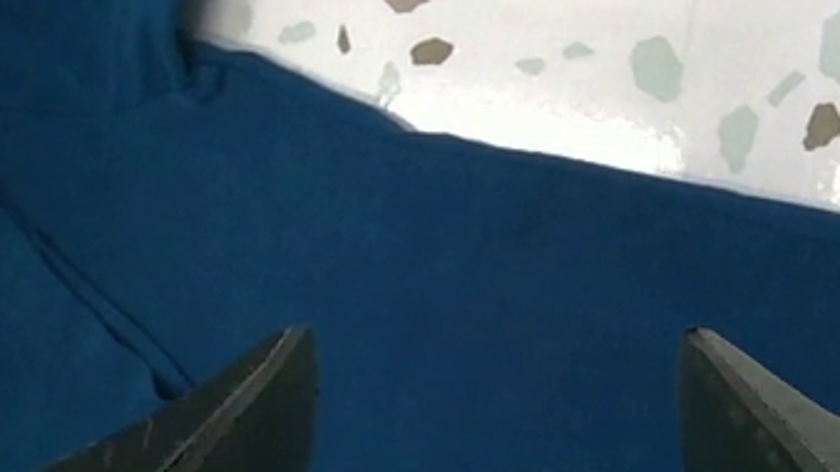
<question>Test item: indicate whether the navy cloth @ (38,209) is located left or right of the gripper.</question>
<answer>Left</answer>
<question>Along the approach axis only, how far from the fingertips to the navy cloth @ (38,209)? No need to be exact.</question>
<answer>0.15 metres</answer>
